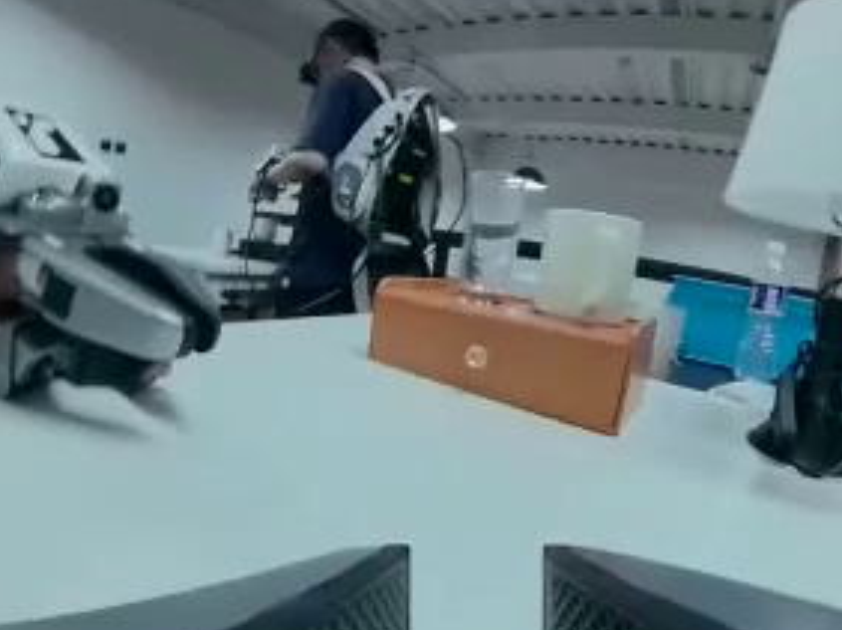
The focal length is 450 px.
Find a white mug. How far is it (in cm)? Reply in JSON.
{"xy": [586, 246], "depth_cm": 36.8}
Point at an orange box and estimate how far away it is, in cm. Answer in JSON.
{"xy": [494, 347], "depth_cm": 36.6}
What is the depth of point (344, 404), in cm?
31.3
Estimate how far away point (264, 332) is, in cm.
47.5
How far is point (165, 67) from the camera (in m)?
2.94
